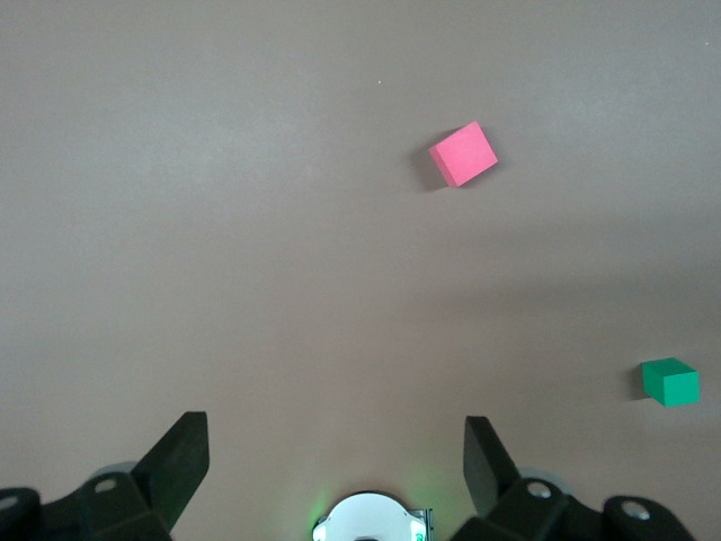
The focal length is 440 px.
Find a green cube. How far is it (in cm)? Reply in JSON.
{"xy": [671, 380], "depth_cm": 61.9}
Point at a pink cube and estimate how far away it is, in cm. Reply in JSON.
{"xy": [464, 156], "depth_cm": 54.7}
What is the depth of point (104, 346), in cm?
66.5
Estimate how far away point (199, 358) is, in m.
0.669
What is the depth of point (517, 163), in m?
0.606
